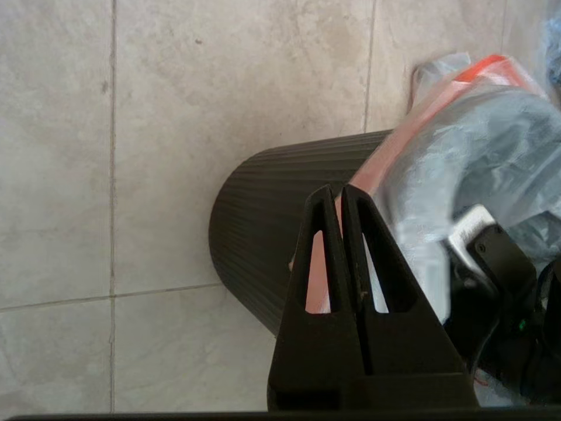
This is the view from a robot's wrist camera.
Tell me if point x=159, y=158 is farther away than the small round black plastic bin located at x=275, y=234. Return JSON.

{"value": true}

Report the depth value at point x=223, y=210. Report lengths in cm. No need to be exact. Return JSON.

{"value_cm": 39}

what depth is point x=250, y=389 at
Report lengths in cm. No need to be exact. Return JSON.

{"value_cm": 47}

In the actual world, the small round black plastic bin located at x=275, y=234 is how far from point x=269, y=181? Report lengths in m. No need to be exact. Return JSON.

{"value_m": 0.06}

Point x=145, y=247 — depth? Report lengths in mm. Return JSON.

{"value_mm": 390}

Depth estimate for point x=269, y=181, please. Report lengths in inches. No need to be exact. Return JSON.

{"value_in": 13}

